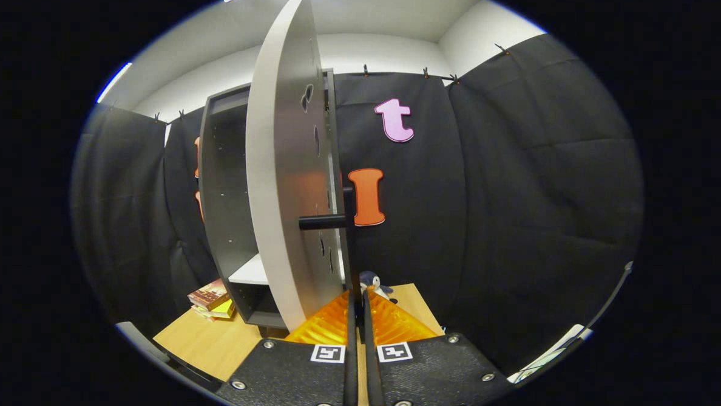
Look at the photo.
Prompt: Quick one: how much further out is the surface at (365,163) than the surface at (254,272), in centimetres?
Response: roughly 9.6 centimetres

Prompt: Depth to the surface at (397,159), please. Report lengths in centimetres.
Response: roughly 20.5 centimetres

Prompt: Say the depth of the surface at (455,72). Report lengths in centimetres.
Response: roughly 19.7 centimetres

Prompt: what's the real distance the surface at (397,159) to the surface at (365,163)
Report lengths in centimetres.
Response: roughly 3.5 centimetres

